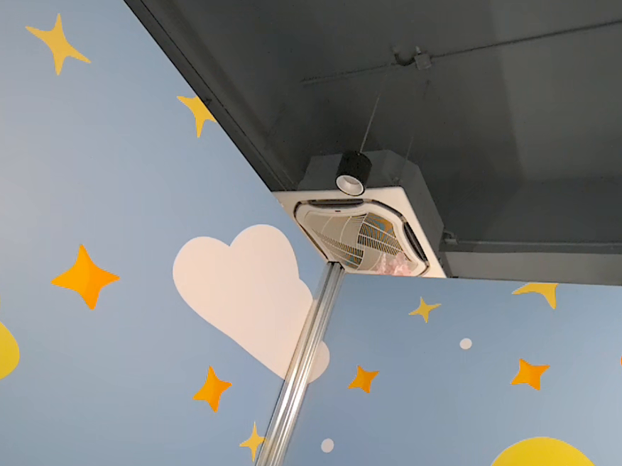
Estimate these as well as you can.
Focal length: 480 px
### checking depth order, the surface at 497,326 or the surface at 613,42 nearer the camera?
The surface at 497,326.

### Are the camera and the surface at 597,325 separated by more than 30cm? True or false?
True.

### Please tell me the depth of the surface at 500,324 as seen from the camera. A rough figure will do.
75cm.

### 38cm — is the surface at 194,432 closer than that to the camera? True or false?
False.

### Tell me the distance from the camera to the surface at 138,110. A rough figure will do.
67cm.

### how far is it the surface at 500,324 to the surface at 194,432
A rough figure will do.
51cm.

